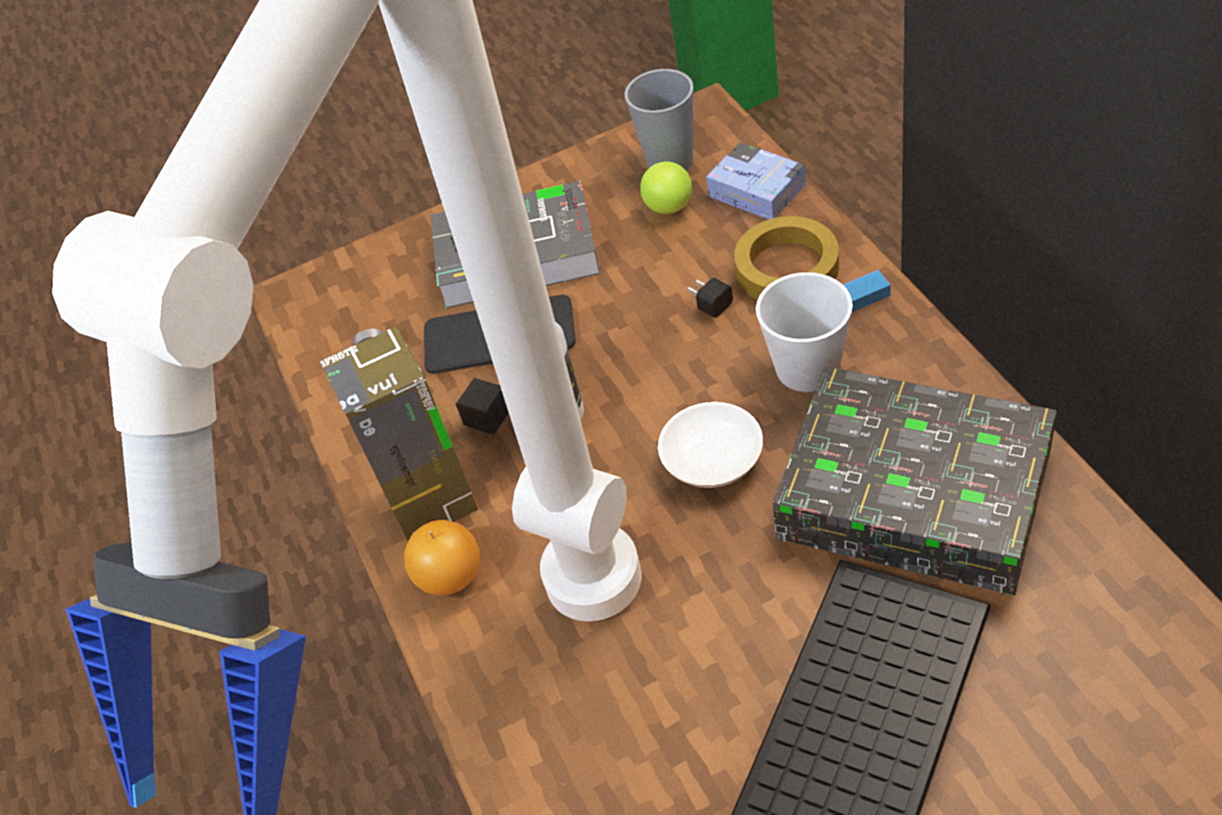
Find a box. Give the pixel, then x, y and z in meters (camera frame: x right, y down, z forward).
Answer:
(916,478), at (0.261, 0.061, 1.134)

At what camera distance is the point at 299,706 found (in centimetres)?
203.7

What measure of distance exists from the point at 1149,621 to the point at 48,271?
2413 mm

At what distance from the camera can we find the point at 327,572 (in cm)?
219.0

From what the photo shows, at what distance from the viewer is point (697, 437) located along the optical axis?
1.27m

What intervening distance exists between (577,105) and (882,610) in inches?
77.94

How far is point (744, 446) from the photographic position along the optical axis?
4.097 ft

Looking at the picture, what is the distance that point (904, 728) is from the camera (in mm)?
1035

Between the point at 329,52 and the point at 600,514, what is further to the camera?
the point at 600,514

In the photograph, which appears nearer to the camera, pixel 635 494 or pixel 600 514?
pixel 600 514

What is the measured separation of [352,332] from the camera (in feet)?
4.72

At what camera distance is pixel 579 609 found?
114.3 centimetres

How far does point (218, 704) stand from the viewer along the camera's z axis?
2.06 meters

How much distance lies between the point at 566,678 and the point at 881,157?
5.744ft

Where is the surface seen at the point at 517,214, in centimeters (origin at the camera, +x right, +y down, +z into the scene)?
(-5.9, -12.3, 84.5)

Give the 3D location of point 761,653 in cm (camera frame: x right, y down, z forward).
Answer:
(12.6, 20.6, 111.5)

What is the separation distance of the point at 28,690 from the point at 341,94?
1.52 meters

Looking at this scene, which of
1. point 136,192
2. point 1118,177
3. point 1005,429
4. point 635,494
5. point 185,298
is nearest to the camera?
point 185,298
